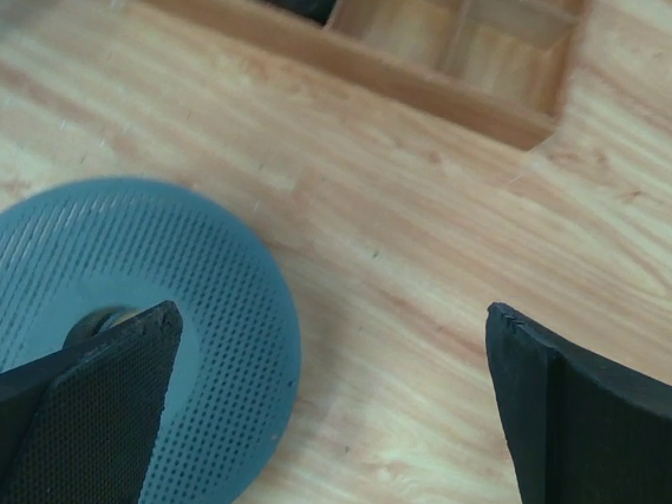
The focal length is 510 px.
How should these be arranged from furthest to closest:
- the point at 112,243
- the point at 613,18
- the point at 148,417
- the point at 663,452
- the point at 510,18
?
the point at 613,18 → the point at 510,18 → the point at 112,243 → the point at 148,417 → the point at 663,452

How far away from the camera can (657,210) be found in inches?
15.81

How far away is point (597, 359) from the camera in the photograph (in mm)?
96

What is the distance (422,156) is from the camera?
38.4 centimetres

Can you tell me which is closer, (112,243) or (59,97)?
(112,243)

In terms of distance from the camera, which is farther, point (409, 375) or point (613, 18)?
point (613, 18)

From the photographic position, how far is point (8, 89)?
0.355 metres

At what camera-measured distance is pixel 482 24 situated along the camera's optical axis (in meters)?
0.400

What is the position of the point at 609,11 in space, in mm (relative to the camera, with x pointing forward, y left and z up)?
(422, -235, 207)

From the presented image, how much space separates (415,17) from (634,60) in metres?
0.195

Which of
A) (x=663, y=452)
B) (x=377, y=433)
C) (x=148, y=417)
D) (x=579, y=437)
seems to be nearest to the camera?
(x=663, y=452)

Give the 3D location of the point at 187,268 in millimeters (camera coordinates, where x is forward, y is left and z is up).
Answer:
(286, 82, -9)

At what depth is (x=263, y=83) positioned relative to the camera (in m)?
0.377

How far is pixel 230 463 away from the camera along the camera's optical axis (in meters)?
0.274

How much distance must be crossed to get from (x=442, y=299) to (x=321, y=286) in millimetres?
89

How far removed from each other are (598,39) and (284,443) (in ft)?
1.337

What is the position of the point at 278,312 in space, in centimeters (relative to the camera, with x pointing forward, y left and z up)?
(28.8, 3.2, -3.4)

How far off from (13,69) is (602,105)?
0.448 metres

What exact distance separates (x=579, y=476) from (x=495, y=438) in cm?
29.8

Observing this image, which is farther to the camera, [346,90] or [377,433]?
[346,90]

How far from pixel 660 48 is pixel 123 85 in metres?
0.439

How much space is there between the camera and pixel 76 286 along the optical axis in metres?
0.278

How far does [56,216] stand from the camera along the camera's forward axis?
0.282 m
